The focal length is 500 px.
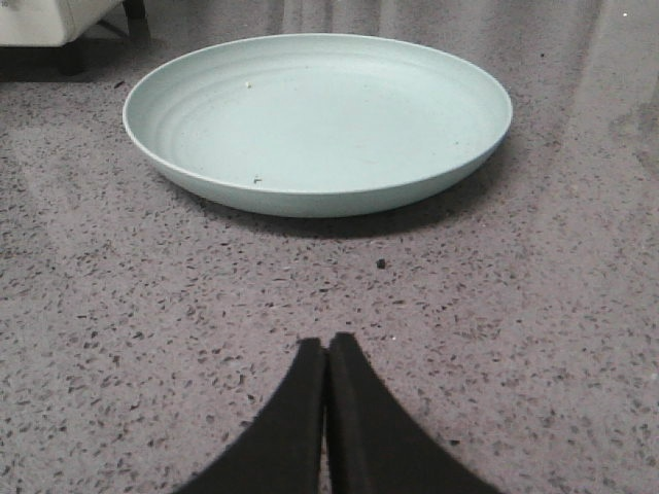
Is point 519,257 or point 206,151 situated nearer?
point 519,257

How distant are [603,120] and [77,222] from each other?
0.294 meters

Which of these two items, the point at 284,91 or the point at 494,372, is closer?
the point at 494,372

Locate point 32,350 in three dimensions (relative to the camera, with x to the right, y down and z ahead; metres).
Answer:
(-0.100, 0.038, 0.169)

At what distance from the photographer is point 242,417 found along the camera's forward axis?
149 mm

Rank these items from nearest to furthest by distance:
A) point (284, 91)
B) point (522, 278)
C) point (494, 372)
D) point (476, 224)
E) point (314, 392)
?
point (314, 392) < point (494, 372) < point (522, 278) < point (476, 224) < point (284, 91)

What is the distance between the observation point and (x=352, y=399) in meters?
0.085

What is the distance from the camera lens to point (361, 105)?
31.3 centimetres

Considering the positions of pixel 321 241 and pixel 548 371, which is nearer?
pixel 548 371

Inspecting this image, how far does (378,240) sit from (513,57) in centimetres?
26.0

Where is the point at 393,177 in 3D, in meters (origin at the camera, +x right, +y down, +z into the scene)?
(0.030, -0.029, 0.248)

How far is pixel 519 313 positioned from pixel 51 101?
30.7 centimetres

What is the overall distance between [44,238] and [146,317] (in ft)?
0.236

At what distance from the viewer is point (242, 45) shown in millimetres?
336

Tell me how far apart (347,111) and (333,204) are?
0.124 metres

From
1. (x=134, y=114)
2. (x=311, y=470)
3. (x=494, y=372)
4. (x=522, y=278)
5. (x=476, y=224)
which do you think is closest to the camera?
(x=311, y=470)

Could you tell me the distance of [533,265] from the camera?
20.2 cm

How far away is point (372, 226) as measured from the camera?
22.2 cm

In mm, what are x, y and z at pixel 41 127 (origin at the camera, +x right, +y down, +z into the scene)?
(-170, -64, 297)

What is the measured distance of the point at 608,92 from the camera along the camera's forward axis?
34.1cm

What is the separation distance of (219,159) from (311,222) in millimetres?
70

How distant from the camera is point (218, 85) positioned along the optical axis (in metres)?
0.323

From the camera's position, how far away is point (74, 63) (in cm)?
35.6
